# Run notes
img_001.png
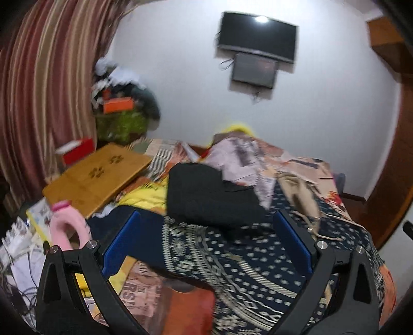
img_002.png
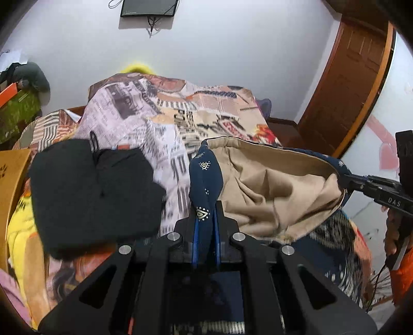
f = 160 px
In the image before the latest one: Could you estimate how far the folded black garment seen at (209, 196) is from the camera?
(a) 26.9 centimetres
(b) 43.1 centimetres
b
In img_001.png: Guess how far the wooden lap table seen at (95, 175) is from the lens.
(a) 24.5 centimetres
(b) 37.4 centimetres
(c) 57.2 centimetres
c
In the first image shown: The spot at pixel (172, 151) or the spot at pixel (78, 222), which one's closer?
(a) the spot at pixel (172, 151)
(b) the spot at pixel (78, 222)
b
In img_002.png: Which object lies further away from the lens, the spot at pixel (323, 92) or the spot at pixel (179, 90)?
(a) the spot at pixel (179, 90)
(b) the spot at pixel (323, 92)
b
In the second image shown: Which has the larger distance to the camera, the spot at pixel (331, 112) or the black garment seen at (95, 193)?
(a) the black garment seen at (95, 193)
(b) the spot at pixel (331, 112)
b
